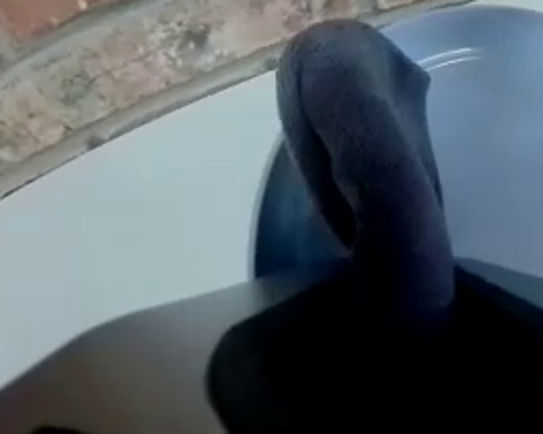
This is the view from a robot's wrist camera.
point column 513, row 291 vs point column 221, row 187, which is further away
point column 221, row 187
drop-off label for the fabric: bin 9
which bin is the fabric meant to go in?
bin 9
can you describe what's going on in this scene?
a dark piece of fabric is bunched up near the black gripper at the bottom of the view. behind it there's a rounded, shiny blue object on a white surface. a reddish brick pattern runs along the top left.
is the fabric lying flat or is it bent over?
it's bent over into a loop.
How far away does the dark navy cloth located at column 359, row 138 sit from the point where this was shot? A rough figure will do. Say it as you would aloud.
eight centimetres
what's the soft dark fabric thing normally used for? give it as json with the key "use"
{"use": "wiping or drying things"}
